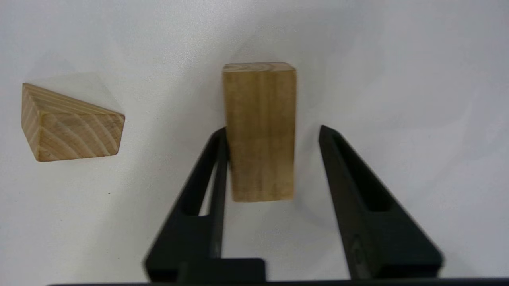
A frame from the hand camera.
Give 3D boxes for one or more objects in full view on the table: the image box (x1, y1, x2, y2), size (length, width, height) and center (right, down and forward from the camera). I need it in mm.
- triangular wooden block: [21, 83, 125, 162], [44, 25, 24], [-89, -7, 121] mm

